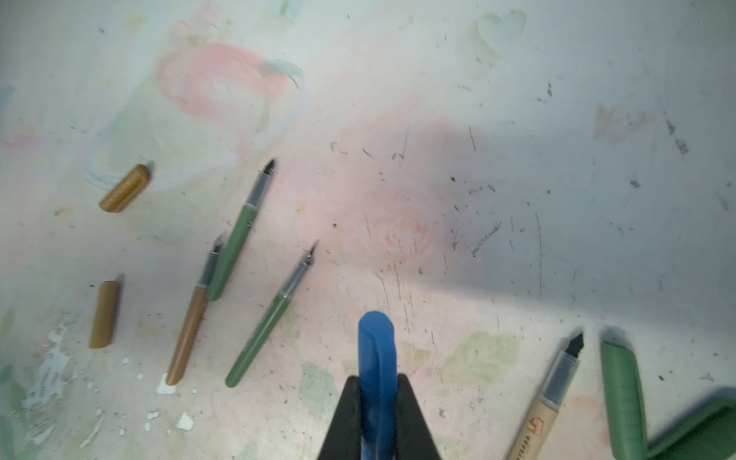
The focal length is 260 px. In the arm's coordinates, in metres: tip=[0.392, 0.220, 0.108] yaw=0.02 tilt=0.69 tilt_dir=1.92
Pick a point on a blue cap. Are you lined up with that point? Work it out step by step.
Blue cap: pixel (376, 350)
Spot straight below the gripper: (373, 386)
Error right in the picture ≈ 0.005 m
Error up in the picture ≈ 0.015 m
Picture right, in the arm's axes = (cos(yaw), sin(yaw)) = (cos(0.02), sin(0.02)) = (1.000, 0.020)
Picture up, in the arm's axes = (-sin(yaw), cos(yaw)) = (-0.020, 1.000)
Move = error right * picture right + error up * picture up = 0.005 * (1.000, 0.020) + 0.015 * (-0.020, 1.000) = (0.005, 0.015) m
Target = tip + move = (0.392, 0.220) + (0.005, 0.015) = (0.397, 0.235) m
Length of the move = sqrt(0.005^2 + 0.015^2) = 0.016 m
Lined up (within 0.02 m)? 0.016 < 0.02, so yes
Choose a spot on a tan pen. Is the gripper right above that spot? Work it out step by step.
Tan pen: pixel (550, 394)
Spot straight below the gripper: (373, 386)
Error right in the picture ≈ 0.084 m
Error up in the picture ≈ -0.023 m
Picture right, in the arm's axes = (cos(yaw), sin(yaw)) = (cos(0.02), sin(0.02)) = (1.000, 0.020)
Picture up, in the arm's axes = (-sin(yaw), cos(yaw)) = (-0.020, 1.000)
Move = error right * picture right + error up * picture up = 0.084 * (1.000, 0.020) + (-0.023) * (-0.020, 1.000) = (0.084, -0.021) m
Target = tip + move = (0.392, 0.220) + (0.084, -0.021) = (0.476, 0.199) m
Length of the move = sqrt(0.084^2 + (-0.021)^2) = 0.087 m
Lined up (within 0.02 m)? 0.087 >= 0.02, so no
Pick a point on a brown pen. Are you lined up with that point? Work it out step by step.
Brown pen: pixel (191, 330)
Spot straight below the gripper: (373, 386)
Error right in the picture ≈ -0.179 m
Error up in the picture ≈ 0.001 m
Picture right, in the arm's axes = (cos(yaw), sin(yaw)) = (cos(0.02), sin(0.02)) = (1.000, 0.020)
Picture up, in the arm's axes = (-sin(yaw), cos(yaw)) = (-0.020, 1.000)
Move = error right * picture right + error up * picture up = -0.179 * (1.000, 0.020) + 0.001 * (-0.020, 1.000) = (-0.179, -0.003) m
Target = tip + move = (0.392, 0.220) + (-0.179, -0.003) = (0.213, 0.217) m
Length of the move = sqrt((-0.179)^2 + (-0.003)^2) = 0.179 m
Lined up (within 0.02 m)? 0.179 >= 0.02, so no
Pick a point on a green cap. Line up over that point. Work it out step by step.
Green cap: pixel (621, 398)
Spot straight below the gripper: (373, 386)
Error right in the picture ≈ 0.118 m
Error up in the picture ≈ -0.021 m
Picture right, in the arm's axes = (cos(yaw), sin(yaw)) = (cos(0.02), sin(0.02)) = (1.000, 0.020)
Picture up, in the arm's axes = (-sin(yaw), cos(yaw)) = (-0.020, 1.000)
Move = error right * picture right + error up * picture up = 0.118 * (1.000, 0.020) + (-0.021) * (-0.020, 1.000) = (0.118, -0.019) m
Target = tip + move = (0.392, 0.220) + (0.118, -0.019) = (0.510, 0.201) m
Length of the move = sqrt(0.118^2 + (-0.019)^2) = 0.120 m
Lined up already (within 0.02 m)? 0.120 >= 0.02, so no
